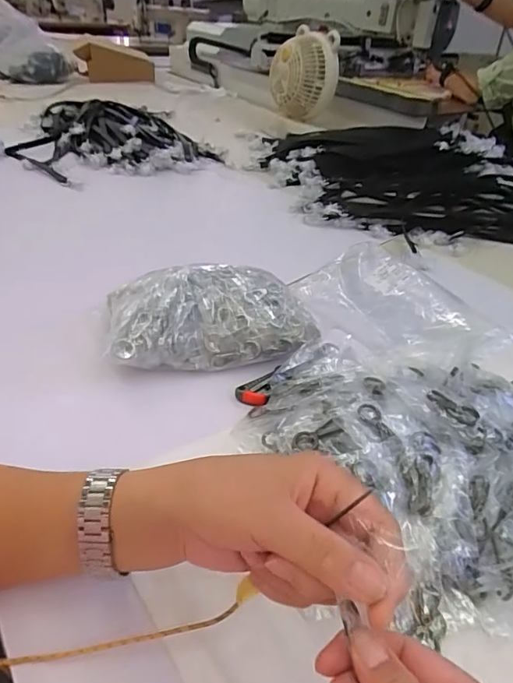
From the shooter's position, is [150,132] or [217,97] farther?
[217,97]

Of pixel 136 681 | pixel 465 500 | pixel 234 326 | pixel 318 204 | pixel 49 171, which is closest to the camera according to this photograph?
pixel 136 681

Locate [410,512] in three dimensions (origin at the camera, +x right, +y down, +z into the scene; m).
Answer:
(0.121, 0.135, 0.377)

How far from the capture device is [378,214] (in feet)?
3.097

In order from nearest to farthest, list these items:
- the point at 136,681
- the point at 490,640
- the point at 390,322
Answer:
the point at 136,681
the point at 490,640
the point at 390,322

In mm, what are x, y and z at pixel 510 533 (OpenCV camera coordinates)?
(196, 149, 371)

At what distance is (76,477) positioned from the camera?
0.323m

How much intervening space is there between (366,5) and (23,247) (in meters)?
1.468

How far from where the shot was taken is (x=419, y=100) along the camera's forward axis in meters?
1.547

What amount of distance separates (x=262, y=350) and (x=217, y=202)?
697 millimetres

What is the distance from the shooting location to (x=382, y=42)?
1.791 m

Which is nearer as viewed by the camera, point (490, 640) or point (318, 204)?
point (490, 640)

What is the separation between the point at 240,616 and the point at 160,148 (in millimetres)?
1123

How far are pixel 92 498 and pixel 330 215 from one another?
766mm

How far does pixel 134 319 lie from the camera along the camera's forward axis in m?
0.514

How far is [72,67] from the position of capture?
1949 millimetres

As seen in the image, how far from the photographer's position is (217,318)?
1.802ft

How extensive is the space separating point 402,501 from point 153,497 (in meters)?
0.200

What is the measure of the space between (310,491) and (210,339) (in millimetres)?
295

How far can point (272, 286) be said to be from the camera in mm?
575

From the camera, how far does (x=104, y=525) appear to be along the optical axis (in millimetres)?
292

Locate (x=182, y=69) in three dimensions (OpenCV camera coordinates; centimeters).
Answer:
(-32.6, -120.1, 210.9)

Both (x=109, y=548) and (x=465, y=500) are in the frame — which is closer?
(x=109, y=548)
